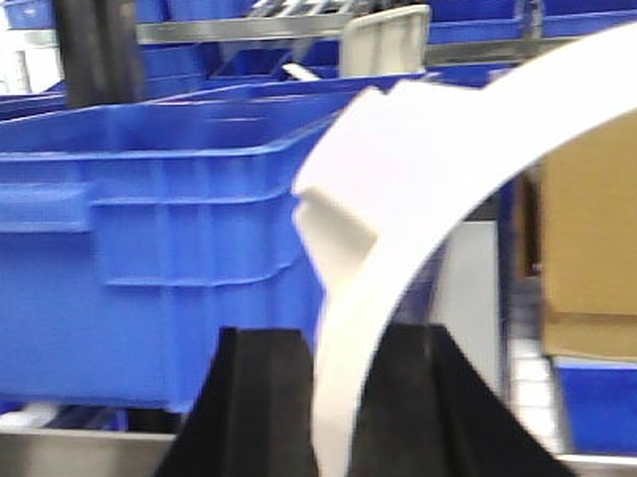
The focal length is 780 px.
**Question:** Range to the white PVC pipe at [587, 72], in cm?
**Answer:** It's 10.1 cm away.

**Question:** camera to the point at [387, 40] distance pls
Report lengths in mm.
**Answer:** Depth: 2673 mm.

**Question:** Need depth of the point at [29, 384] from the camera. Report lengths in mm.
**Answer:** That's 521 mm.

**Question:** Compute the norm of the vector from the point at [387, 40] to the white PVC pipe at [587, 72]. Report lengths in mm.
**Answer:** I'd say 2666 mm.

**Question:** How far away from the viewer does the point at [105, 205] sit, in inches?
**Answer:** Approximately 17.6 in.

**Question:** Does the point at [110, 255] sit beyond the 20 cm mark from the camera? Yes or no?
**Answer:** yes

